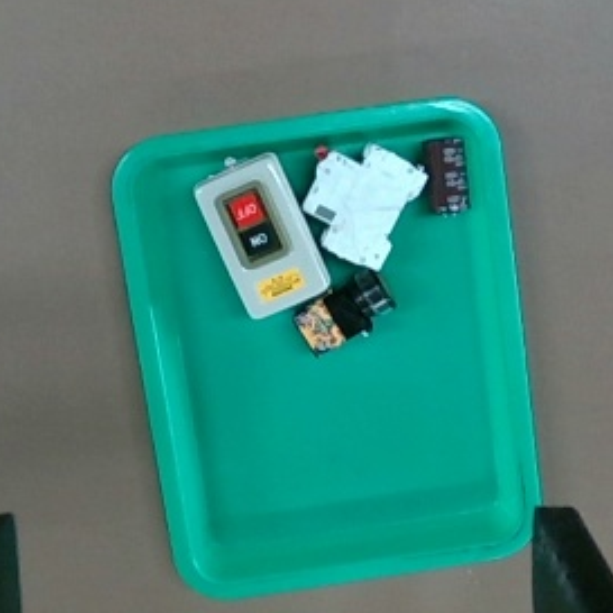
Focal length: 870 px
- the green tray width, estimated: 262 mm
